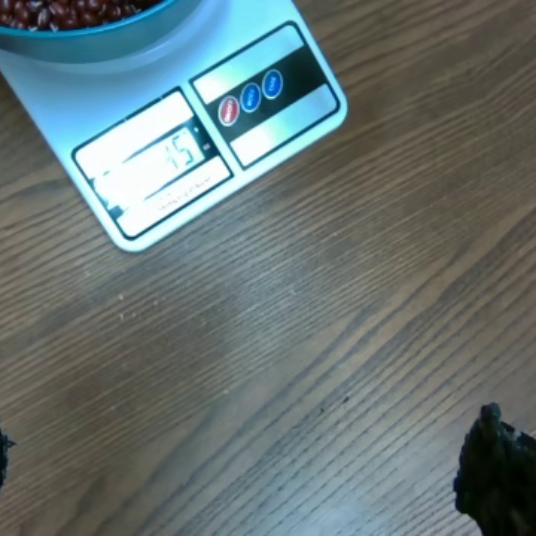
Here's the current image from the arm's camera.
forward distance from the fingertips along the approach axis to the white scale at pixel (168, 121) ... 0.194 m
vertical error from the tool axis to the white scale, wrist view ... 0.030 m up
the bowl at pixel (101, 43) vertical alignment error from the gripper's centerline, hand camera ... 0.068 m up
the bowl forward distance from tips along the approach axis ... 0.151 m
